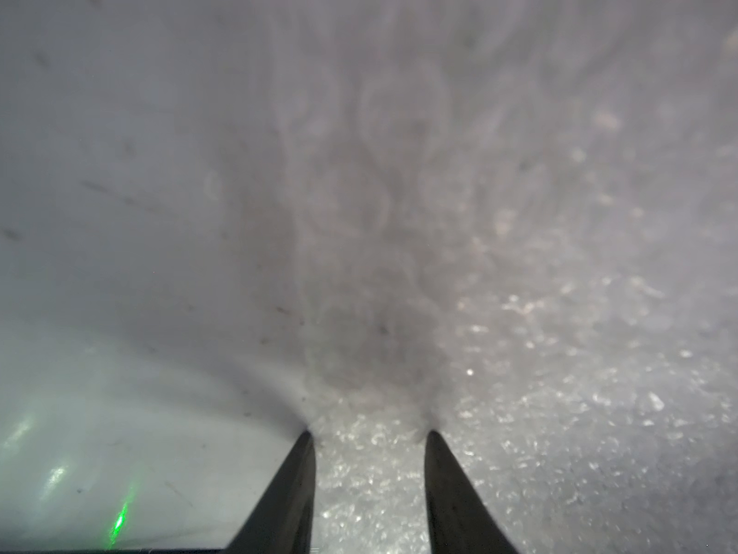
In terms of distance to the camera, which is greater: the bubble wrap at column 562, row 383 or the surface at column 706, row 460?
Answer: surface at column 706, row 460
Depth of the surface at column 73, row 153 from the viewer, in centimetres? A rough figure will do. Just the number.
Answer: 4
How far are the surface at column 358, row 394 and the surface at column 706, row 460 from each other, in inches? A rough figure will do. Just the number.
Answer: 6
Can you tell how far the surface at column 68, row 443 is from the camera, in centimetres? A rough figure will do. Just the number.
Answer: 9
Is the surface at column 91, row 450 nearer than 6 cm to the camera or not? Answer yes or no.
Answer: no
